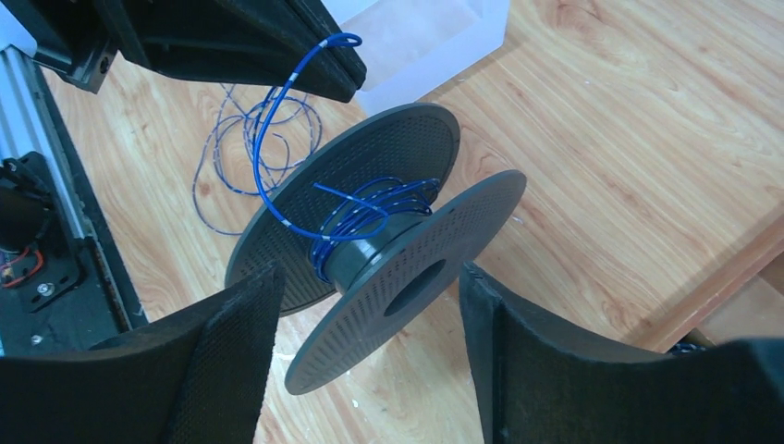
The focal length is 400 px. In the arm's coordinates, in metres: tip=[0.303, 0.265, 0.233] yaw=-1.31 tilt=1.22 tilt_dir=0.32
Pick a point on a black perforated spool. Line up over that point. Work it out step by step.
Black perforated spool: at (401, 282)
Spot straight below the gripper: (392, 295)
Error right in the image ≈ 0.004 m
Error up in the image ≈ 0.008 m
Image right, in the arm's axes = (cos(yaw), sin(yaw)) = (cos(-1.31), sin(-1.31)) = (0.258, -0.966)
Image up, in the arm's axes = (-sin(yaw), cos(yaw)) = (0.966, 0.258)
Move = error right × image right + error up × image up = 0.004 × (0.258, -0.966) + 0.008 × (0.966, 0.258) = (0.009, -0.002) m
Target = tip + move = (0.303, 0.265) + (0.009, -0.002) = (0.312, 0.263) m
Distance to move = √(0.009² + (-0.002)²) = 0.009 m
Lined up before the move (within 0.02 m)? 0.009 < 0.02, so yes
